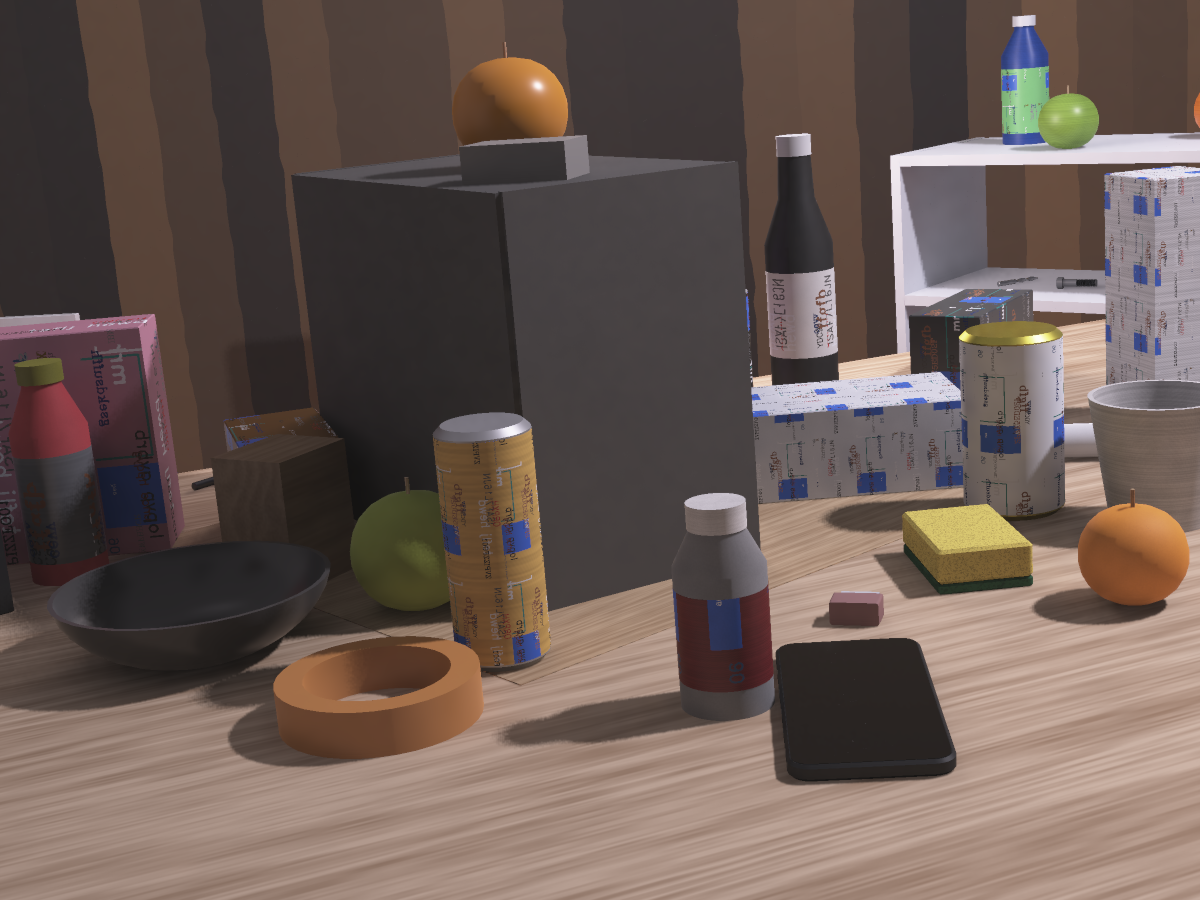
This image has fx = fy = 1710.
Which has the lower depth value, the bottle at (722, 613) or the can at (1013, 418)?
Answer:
the bottle
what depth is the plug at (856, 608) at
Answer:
0.953 m
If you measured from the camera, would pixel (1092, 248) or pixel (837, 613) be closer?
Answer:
pixel (837, 613)
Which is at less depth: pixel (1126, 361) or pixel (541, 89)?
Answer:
pixel (541, 89)
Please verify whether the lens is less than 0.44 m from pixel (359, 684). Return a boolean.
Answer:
false
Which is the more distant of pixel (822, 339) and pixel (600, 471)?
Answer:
pixel (822, 339)
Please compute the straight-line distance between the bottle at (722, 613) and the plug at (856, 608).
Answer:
0.151 m
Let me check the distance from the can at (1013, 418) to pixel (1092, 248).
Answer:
3.159 m
